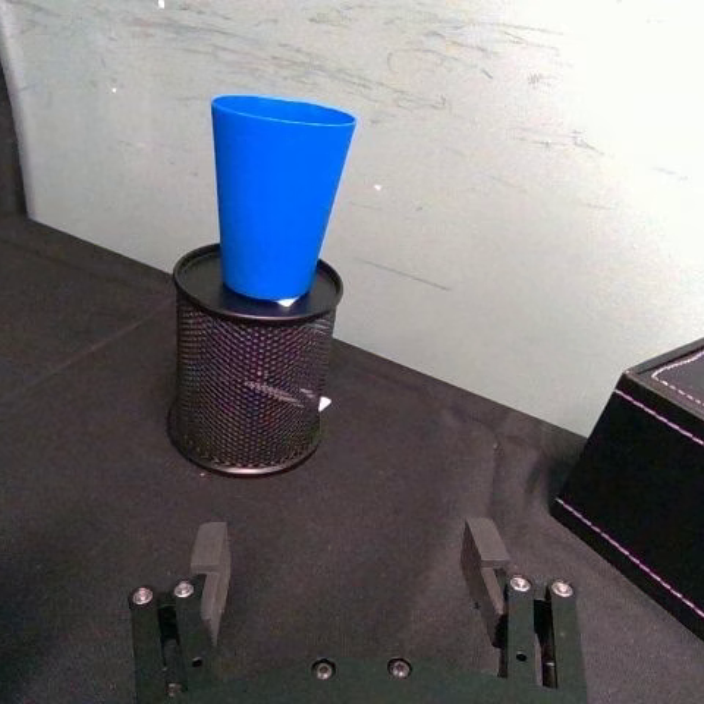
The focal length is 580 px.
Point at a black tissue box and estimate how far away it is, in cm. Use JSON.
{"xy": [668, 492], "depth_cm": 25.6}
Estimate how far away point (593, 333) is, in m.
0.588
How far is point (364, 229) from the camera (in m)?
0.669
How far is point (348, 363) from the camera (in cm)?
41.1
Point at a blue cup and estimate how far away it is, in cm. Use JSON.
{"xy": [280, 150], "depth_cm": 22.6}
